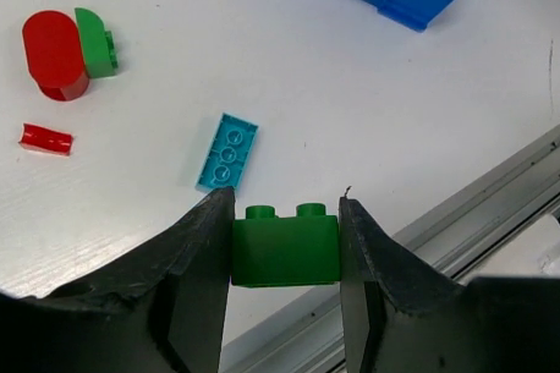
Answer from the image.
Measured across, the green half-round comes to 2.5 centimeters.
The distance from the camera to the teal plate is 39.2 centimeters.
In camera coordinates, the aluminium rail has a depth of 48.4 centimeters.
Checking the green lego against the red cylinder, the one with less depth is the green lego.
